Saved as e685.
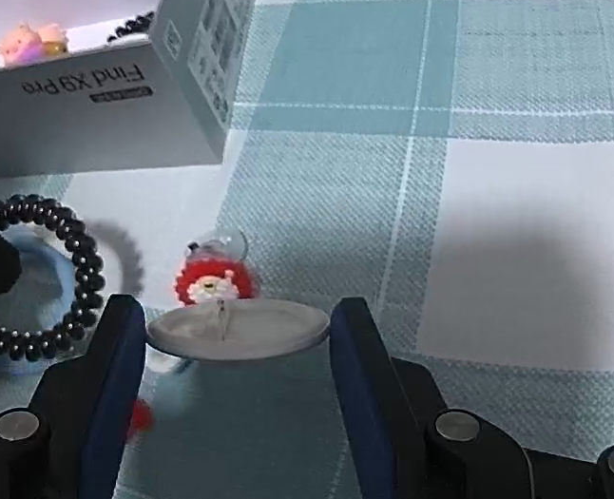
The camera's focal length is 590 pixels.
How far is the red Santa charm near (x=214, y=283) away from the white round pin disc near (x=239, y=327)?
around 4.7 cm

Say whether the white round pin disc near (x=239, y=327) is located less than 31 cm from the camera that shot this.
yes

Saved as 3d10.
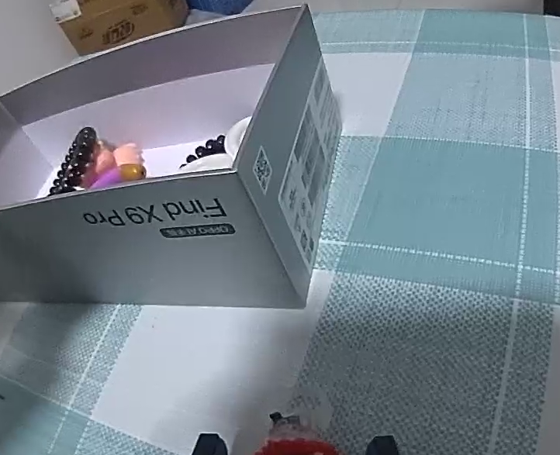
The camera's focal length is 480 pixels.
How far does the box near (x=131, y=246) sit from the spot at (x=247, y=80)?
around 9.4 cm

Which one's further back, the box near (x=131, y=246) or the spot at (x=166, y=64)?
the spot at (x=166, y=64)

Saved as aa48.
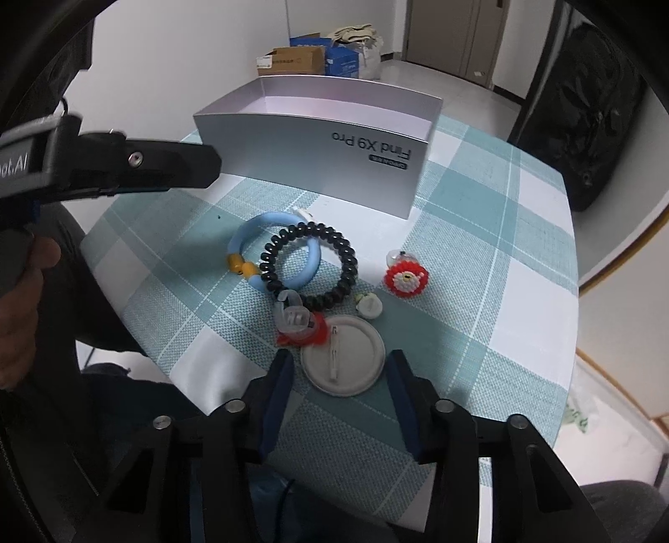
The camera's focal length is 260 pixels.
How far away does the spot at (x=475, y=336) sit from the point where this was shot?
around 13.0 cm

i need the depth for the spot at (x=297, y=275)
around 14.1 cm

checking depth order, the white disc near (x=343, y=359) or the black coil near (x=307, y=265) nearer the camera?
the white disc

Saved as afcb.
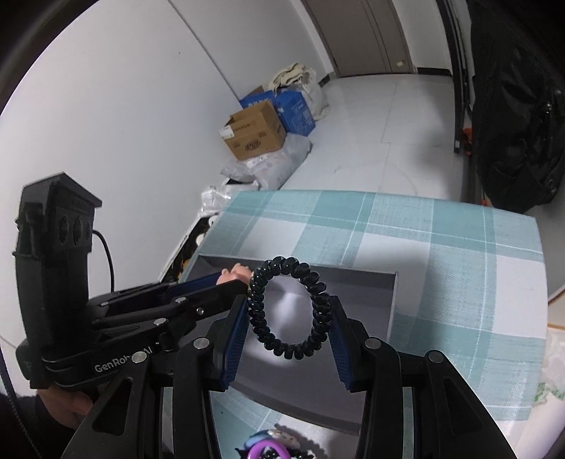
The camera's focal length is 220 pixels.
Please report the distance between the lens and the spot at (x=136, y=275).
around 81.3 cm

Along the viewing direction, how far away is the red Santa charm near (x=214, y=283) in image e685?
around 17.0 cm

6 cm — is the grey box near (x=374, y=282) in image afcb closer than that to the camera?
no

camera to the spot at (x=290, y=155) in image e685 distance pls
around 20.4 cm

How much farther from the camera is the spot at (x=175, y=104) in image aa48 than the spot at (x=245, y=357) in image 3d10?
47.8 cm

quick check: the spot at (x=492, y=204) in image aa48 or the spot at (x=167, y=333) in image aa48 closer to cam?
the spot at (x=167, y=333) in image aa48

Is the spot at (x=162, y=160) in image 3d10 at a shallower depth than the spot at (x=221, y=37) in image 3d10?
no

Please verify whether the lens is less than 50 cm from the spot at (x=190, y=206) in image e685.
yes

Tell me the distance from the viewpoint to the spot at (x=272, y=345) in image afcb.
around 10.7 cm

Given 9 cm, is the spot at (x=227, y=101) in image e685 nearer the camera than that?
no

